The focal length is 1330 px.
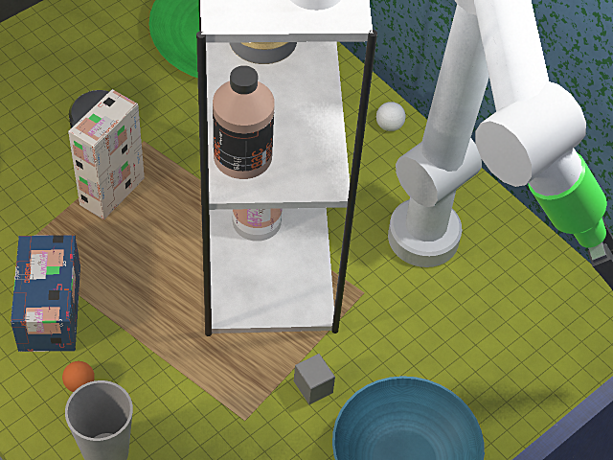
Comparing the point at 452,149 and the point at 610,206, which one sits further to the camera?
the point at 610,206

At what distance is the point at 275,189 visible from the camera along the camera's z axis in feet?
4.959

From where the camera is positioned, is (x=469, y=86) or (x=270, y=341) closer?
(x=469, y=86)

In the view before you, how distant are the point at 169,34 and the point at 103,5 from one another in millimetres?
126

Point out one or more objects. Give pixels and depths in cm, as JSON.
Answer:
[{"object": "bottle", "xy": [242, 125], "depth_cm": 143.9}, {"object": "ball", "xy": [78, 375], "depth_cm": 164.2}]

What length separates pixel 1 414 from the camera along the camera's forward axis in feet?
5.409

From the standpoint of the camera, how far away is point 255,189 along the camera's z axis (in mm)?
1510

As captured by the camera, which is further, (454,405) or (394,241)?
(394,241)

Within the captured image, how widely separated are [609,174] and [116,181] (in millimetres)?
658

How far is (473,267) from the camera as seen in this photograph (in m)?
1.809

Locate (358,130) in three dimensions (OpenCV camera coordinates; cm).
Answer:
(5.5, -10.4, 139.8)

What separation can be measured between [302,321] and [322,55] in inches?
13.77

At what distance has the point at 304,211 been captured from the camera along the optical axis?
1835 millimetres

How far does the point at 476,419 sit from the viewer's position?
1623 millimetres

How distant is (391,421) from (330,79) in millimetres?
432

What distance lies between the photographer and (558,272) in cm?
181.1

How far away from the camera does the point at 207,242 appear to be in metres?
1.551

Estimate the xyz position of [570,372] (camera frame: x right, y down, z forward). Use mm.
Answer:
(343, 185, 1722)
